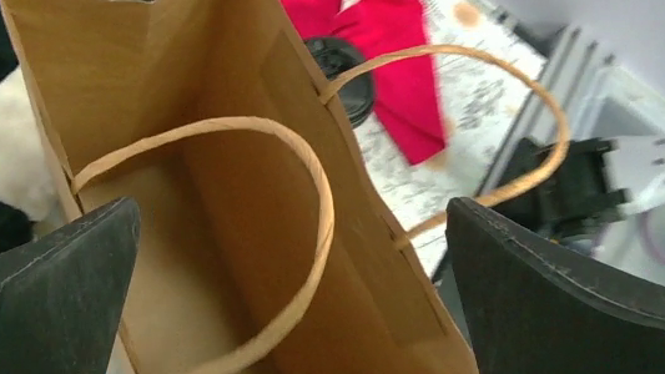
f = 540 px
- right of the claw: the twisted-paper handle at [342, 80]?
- yes
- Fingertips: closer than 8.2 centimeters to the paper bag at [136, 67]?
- no
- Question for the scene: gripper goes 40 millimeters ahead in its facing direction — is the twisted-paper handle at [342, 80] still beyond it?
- yes
